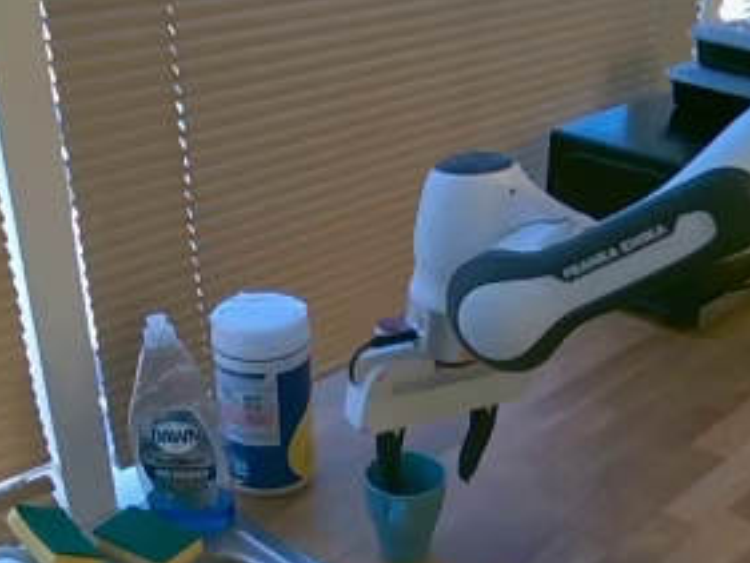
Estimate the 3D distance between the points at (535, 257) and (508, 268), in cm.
2.2
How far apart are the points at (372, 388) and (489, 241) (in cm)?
16.9
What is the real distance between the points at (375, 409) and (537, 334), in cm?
21.7
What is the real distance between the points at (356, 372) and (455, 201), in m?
0.180
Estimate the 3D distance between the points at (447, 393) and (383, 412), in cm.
7.0
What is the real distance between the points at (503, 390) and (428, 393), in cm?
9.0
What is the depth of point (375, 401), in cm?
98.6
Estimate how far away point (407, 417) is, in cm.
101.6
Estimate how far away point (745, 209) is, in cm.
72.8
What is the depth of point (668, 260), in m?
0.759
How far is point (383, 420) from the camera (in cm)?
100.3
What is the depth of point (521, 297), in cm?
81.1
